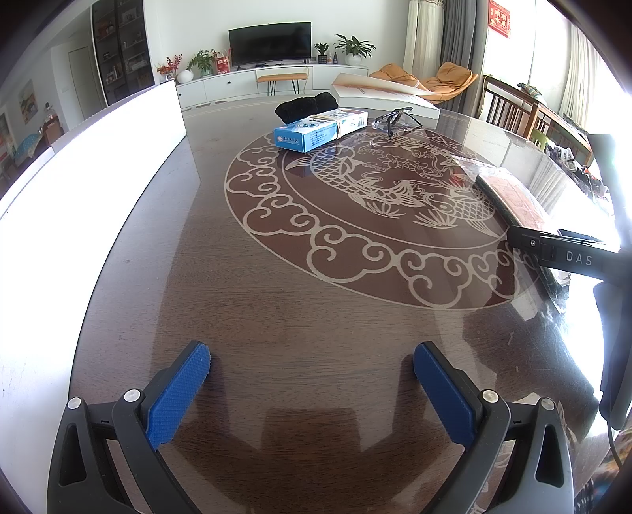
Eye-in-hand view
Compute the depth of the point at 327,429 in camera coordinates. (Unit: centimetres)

9.2

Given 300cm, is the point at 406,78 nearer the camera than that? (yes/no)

Yes

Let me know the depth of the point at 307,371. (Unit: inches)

4.3

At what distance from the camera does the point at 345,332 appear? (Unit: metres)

0.120

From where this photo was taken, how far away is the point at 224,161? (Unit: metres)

0.233

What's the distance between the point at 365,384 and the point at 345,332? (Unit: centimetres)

2.9

